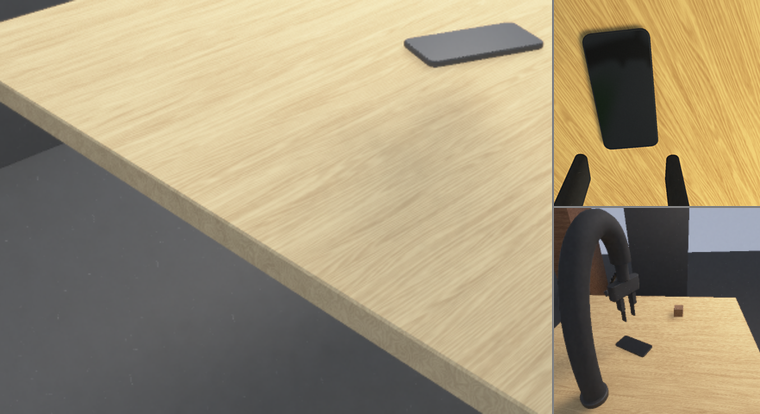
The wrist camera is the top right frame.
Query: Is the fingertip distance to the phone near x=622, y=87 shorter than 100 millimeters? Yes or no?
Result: No.
